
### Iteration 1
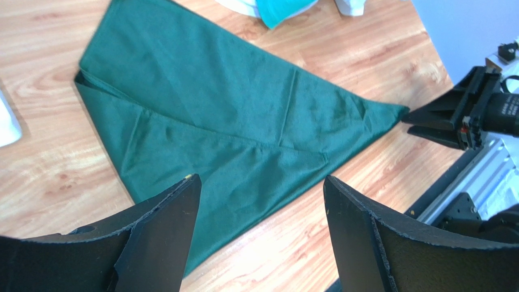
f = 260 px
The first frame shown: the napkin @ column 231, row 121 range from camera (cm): 33.9

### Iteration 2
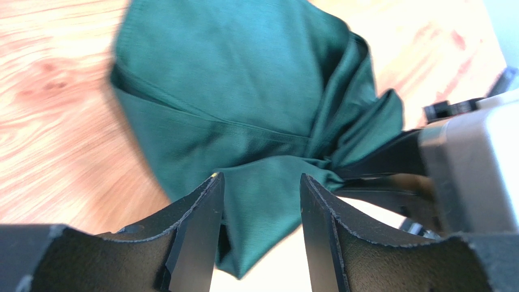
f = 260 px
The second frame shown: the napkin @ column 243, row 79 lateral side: left
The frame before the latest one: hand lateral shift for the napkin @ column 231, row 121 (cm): left: 4.1
